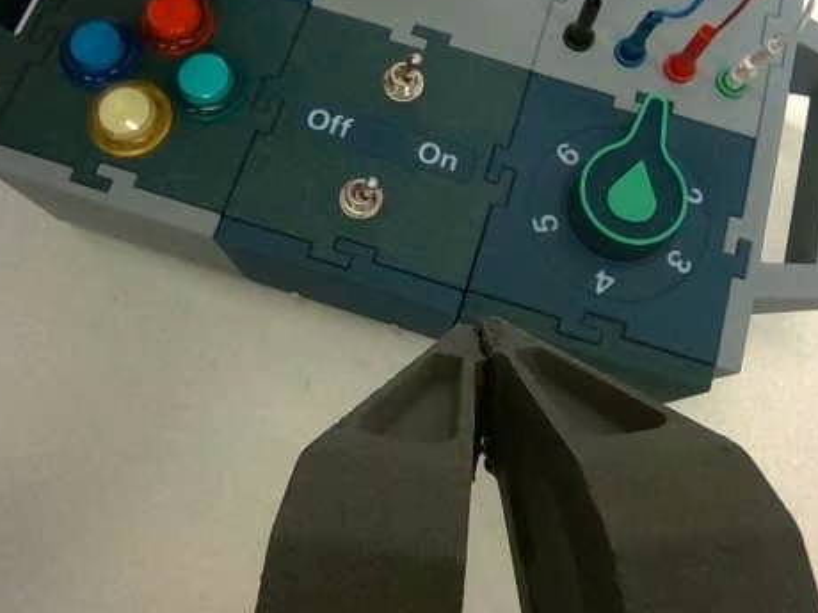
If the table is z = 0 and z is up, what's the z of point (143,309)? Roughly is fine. About 0 mm.
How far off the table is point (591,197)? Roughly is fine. About 106 mm.
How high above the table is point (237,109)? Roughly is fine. About 87 mm.
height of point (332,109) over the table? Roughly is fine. About 87 mm.
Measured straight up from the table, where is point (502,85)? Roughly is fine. About 86 mm.
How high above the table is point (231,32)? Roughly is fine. About 88 mm.
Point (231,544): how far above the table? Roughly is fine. About 0 mm.
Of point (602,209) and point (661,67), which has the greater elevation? Point (602,209).
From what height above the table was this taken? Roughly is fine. About 372 mm.
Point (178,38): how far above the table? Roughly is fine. About 94 mm.
